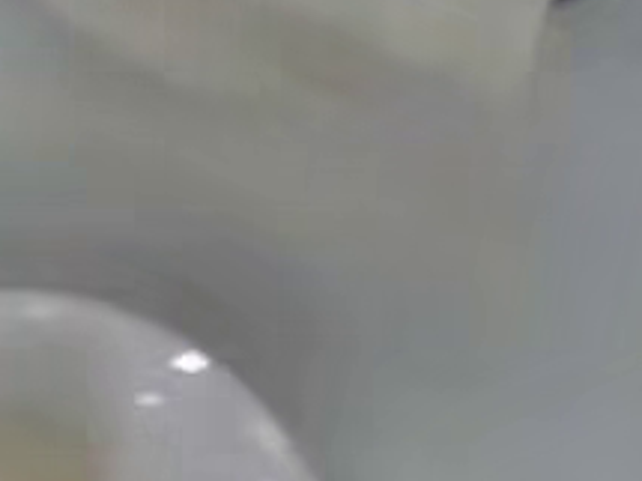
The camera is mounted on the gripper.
farthest of the spot at pixel (497, 330) and the spot at pixel (13, 153)	The spot at pixel (497, 330)
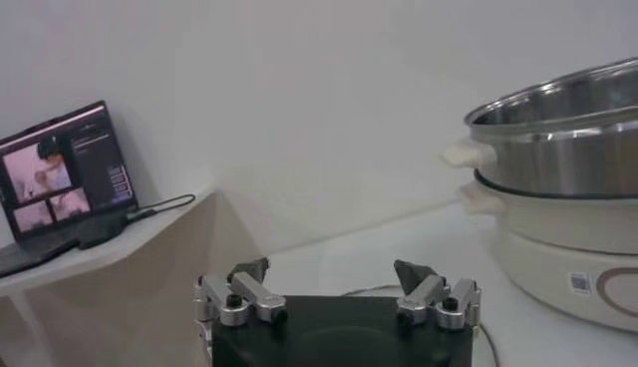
farthest of the spot at pixel (67, 155) and the spot at pixel (554, 271)	The spot at pixel (67, 155)
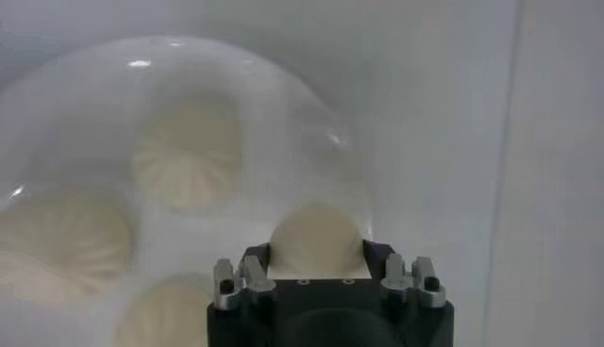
farthest of the spot at pixel (434, 190) and the spot at pixel (13, 203)	The spot at pixel (434, 190)
